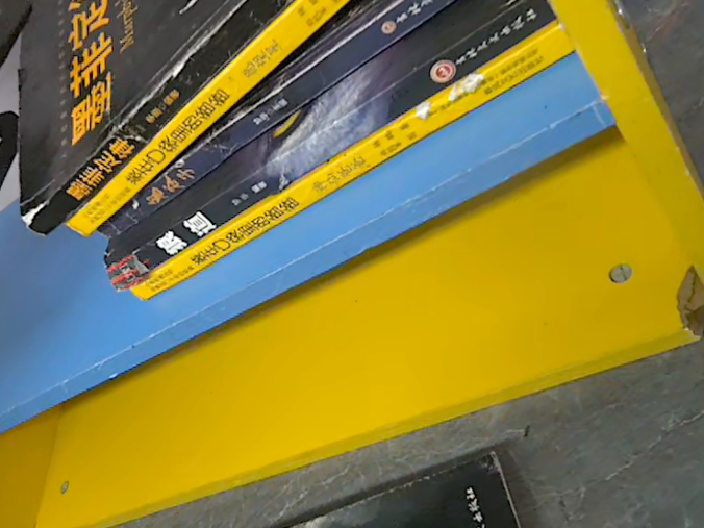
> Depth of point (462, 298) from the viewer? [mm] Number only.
396
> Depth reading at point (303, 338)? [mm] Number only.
453
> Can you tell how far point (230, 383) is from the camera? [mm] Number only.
471
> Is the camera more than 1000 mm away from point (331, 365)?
no
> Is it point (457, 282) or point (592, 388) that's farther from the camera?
point (457, 282)
